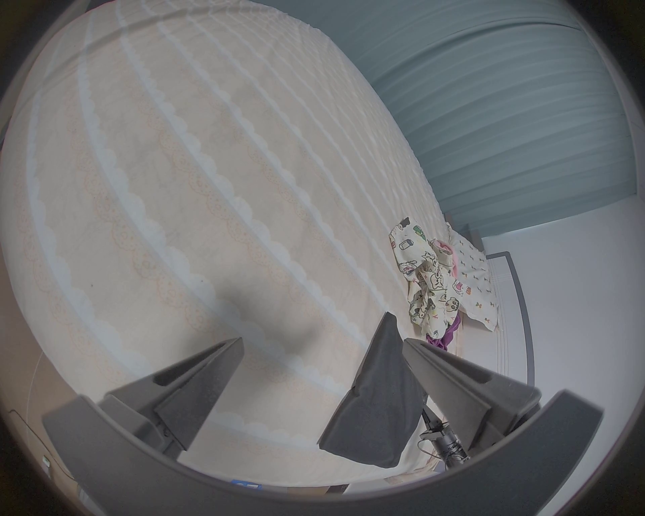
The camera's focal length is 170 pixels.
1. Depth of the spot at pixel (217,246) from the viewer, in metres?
0.134 metres
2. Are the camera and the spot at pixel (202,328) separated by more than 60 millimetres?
Yes
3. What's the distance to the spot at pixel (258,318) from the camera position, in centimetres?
14.6 centimetres
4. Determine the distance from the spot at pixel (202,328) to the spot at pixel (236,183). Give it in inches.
5.3 inches
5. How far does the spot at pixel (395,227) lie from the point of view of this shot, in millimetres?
385 millimetres
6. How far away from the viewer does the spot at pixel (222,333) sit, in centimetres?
12.2 centimetres
